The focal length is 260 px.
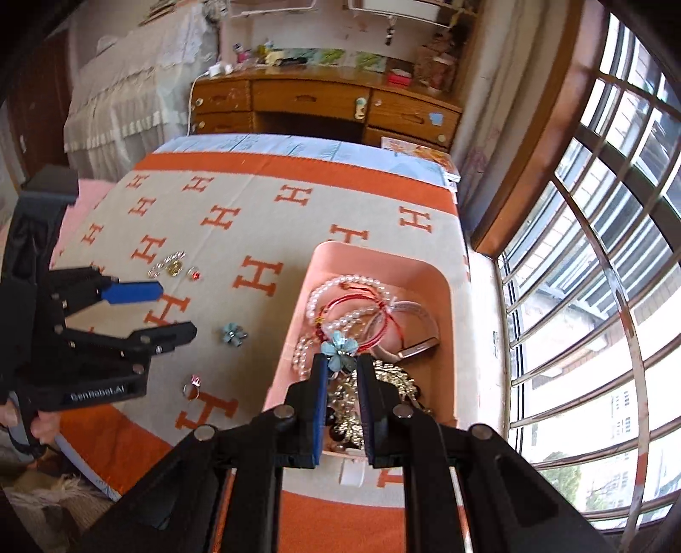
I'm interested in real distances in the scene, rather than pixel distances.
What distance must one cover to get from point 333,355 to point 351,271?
0.473ft

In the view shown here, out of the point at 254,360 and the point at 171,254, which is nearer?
the point at 254,360

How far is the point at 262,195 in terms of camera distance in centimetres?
34.5

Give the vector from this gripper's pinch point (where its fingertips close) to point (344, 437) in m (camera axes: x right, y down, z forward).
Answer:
(0.001, 0.069, 0.041)

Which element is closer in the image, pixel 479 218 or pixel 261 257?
pixel 261 257

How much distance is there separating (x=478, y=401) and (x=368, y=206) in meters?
0.281

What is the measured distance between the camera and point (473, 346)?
0.242 meters

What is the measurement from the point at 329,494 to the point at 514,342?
677 millimetres

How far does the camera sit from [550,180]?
52.4cm

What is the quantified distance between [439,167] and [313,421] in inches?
21.12

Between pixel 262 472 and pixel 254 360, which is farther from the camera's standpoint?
pixel 254 360

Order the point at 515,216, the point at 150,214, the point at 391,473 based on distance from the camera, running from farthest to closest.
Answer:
1. the point at 515,216
2. the point at 150,214
3. the point at 391,473

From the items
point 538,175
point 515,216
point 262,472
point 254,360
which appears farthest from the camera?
point 515,216

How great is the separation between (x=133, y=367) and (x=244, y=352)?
0.387ft

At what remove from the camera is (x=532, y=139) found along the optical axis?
1.613 feet

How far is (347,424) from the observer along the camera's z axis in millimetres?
174

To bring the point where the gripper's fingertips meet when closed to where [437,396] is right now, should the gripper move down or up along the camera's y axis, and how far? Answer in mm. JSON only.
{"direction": "down", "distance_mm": 47}

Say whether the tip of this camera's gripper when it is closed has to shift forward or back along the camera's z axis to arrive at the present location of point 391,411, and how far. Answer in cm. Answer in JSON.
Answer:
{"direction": "back", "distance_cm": 5.0}

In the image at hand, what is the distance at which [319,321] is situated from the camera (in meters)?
0.225

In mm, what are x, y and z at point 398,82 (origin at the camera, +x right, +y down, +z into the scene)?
(228, -845, 772)

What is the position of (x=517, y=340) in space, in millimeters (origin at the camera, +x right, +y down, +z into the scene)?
(492, 134, 599)

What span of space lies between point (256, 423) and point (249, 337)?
0.166 meters

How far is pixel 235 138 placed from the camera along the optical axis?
1.544 ft

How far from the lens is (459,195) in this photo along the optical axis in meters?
0.959

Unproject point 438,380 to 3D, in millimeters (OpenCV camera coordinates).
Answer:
(80, 72, 196)

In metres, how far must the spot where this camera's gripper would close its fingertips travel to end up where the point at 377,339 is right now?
0.084

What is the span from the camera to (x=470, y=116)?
68.6 cm
